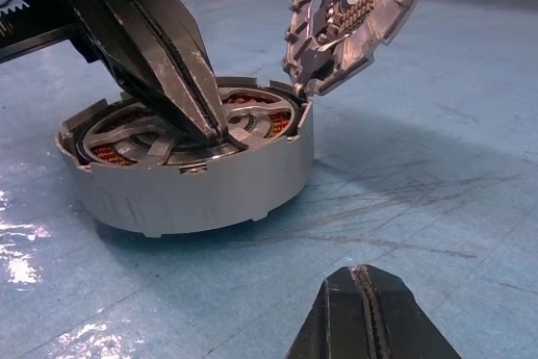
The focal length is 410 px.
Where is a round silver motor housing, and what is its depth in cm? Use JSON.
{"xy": [153, 199], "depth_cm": 12.8}
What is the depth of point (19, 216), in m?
0.165
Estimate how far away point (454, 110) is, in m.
0.228
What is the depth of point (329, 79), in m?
0.162
